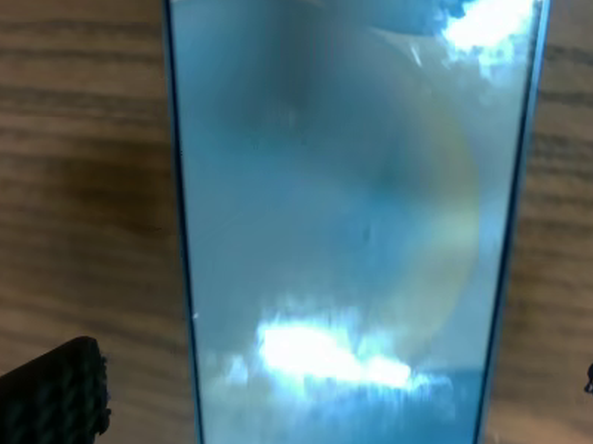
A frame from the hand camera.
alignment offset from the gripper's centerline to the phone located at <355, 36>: right: 0.4 centimeters; up: 5.8 centimeters
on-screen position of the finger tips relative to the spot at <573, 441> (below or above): above
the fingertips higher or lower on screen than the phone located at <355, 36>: lower
